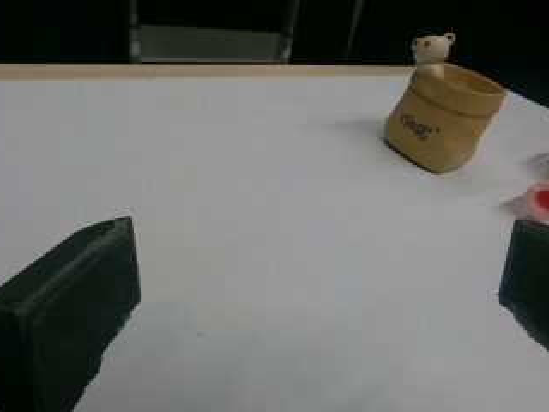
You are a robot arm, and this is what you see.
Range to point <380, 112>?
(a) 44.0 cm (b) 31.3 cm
(a) 44.0 cm
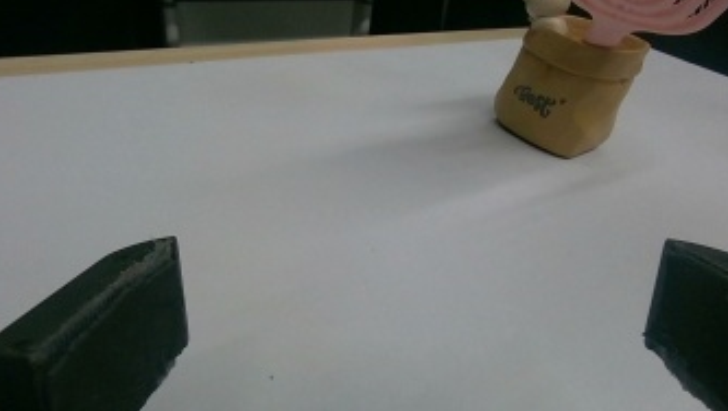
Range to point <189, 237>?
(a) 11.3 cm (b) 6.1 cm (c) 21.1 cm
(c) 21.1 cm
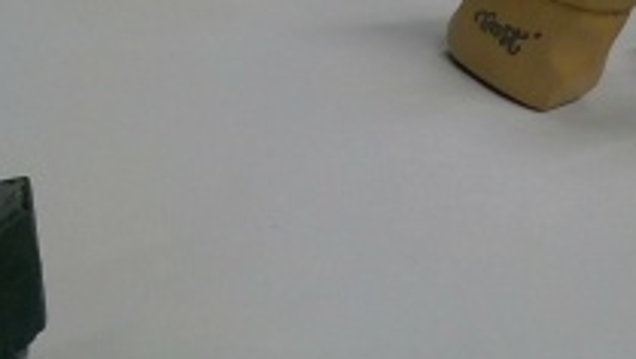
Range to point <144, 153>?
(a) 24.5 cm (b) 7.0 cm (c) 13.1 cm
(a) 24.5 cm
